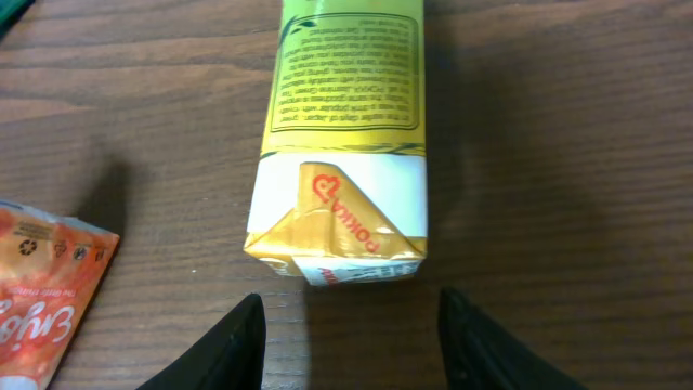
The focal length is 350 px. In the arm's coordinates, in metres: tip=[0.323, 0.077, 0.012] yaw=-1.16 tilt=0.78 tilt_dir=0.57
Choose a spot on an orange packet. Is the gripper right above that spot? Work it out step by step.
Orange packet: at (56, 250)
Spot straight below the gripper: (354, 321)
Gap right in the image ≈ -0.094 m
Gap up in the image ≈ 0.021 m
Image right, in the arm's axes = (cos(yaw), sin(yaw)) = (cos(-1.16), sin(-1.16)) = (0.399, -0.917)
Image up, in the arm's axes = (-sin(yaw), cos(yaw)) = (0.917, 0.399)
Move = gap right × image right + gap up × image up = -0.094 × (0.399, -0.917) + 0.021 × (0.917, 0.399) = (-0.018, 0.095) m
Goal = tip + move = (0.323, 0.077) + (-0.018, 0.095) = (0.305, 0.172) m
Distance to move = √((-0.018)² + 0.095²) = 0.097 m
Lined up (within 0.02 m)? 0.097 ≥ 0.02, so no
